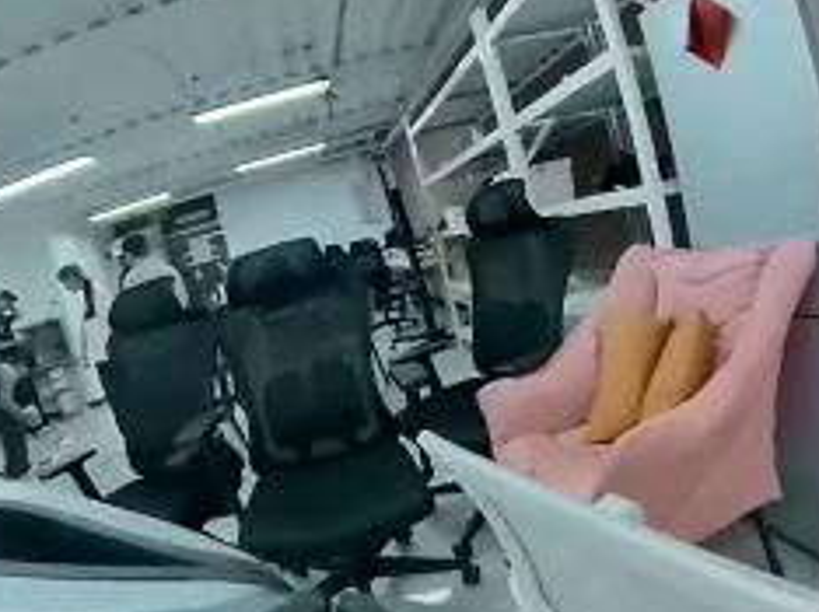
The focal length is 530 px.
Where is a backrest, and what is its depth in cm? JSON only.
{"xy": [295, 326], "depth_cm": 165.0}
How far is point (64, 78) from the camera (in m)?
3.429
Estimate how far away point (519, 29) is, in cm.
213.3
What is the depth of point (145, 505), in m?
1.566
